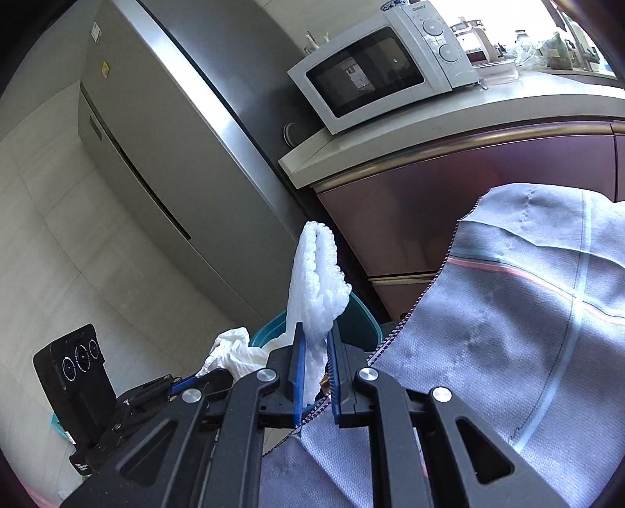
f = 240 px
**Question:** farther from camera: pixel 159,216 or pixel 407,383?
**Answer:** Pixel 159,216 is deeper.

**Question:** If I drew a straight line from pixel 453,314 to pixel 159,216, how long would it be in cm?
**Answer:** approx 106.6 cm

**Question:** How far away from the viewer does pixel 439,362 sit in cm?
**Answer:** About 14.7 cm.

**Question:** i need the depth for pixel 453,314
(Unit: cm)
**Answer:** Somewhere near 16.4 cm.

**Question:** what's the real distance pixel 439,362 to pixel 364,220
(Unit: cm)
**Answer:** The distance is about 45.4 cm.

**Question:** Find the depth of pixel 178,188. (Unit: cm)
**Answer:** Roughly 64.6 cm from the viewpoint.

